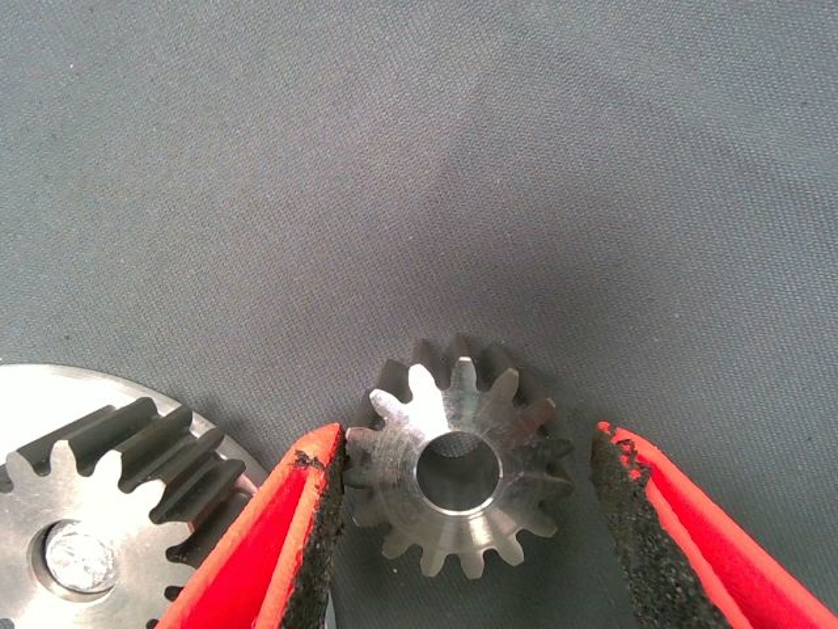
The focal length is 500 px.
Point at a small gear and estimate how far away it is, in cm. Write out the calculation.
Location: (455, 465)
Endpoints: (381, 379), (517, 534)
Apparent size = sqrt((517 - 381)**2 + (534 - 379)**2) = 206 px
Actual size ~ 3.7 cm
Distance from the camera = focal length * actual size / apparent size = 500 * 3.7 / 206 = 9.0 cm
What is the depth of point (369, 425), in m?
0.091
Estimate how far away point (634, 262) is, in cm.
11.0
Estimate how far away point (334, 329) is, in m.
0.113
